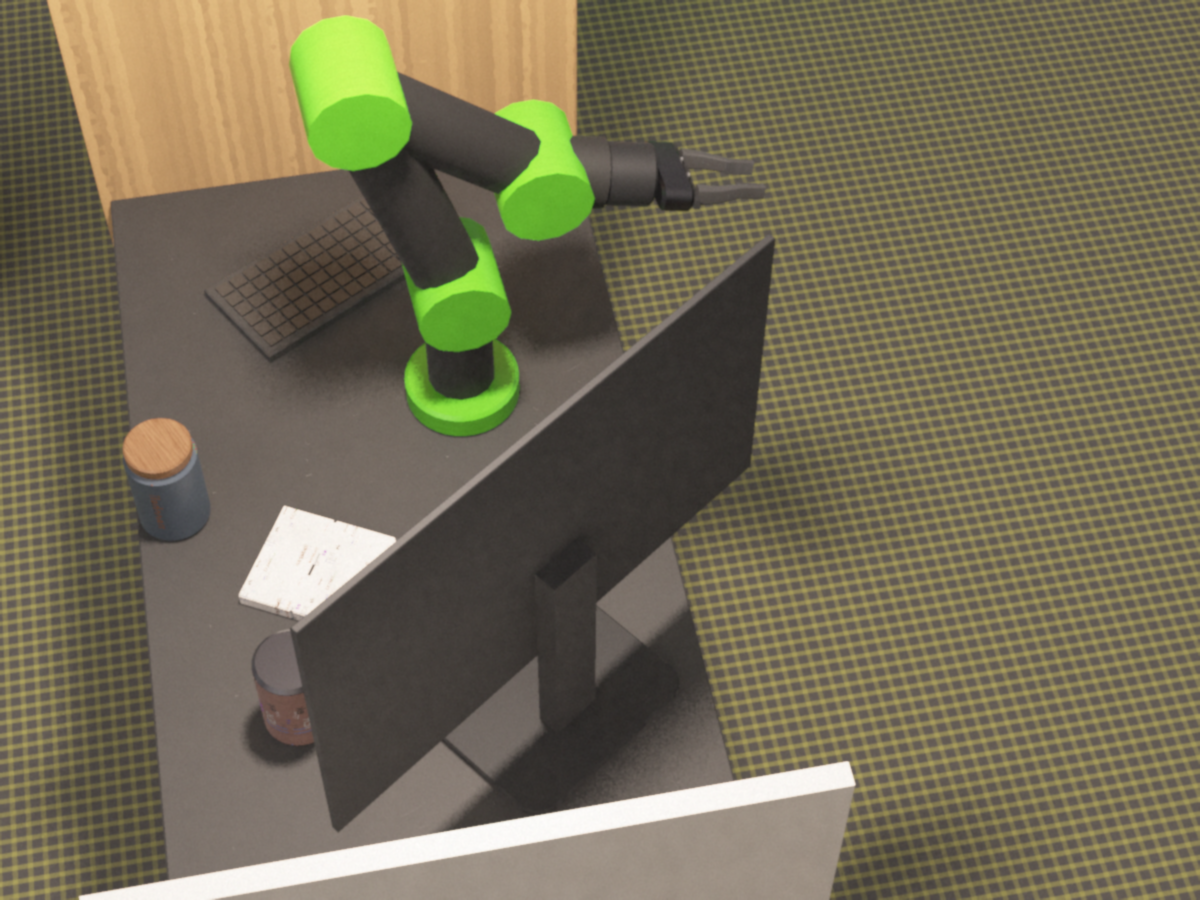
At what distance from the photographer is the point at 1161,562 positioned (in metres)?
3.157

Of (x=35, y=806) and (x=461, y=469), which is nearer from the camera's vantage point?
(x=461, y=469)

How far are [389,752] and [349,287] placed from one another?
0.721 metres

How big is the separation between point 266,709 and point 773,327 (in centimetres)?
151.7

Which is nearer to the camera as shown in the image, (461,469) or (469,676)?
(469,676)

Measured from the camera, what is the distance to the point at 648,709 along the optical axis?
2.157 metres

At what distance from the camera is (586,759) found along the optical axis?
212.3 centimetres

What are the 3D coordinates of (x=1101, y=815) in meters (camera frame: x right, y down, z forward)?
(0.684, 0.499, 2.916)

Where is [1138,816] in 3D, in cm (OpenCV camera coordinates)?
(73.5, 50.0, 291.5)

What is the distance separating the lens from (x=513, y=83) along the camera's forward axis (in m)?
2.543

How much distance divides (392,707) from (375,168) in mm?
519

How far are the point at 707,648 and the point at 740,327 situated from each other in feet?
3.860

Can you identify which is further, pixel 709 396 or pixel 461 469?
pixel 461 469

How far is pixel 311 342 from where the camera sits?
244.3 cm

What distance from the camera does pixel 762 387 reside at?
334.2 centimetres

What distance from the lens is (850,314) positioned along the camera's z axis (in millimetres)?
3430

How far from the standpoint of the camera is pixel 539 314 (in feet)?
8.104
